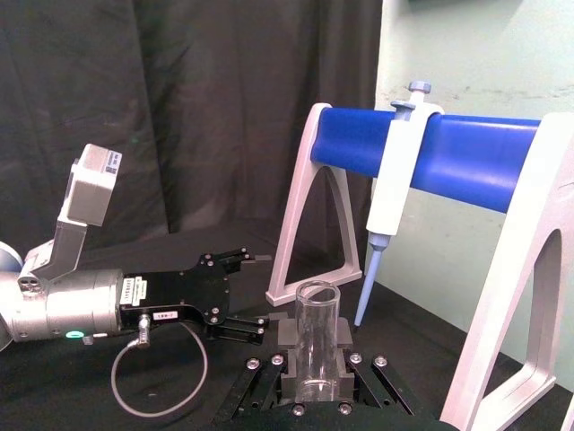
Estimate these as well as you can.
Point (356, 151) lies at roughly 40 cm from the camera.
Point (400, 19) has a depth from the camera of 77 cm.
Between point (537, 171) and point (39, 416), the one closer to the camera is point (537, 171).
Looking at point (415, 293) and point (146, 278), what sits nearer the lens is point (146, 278).
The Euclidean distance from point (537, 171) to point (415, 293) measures 72 cm.
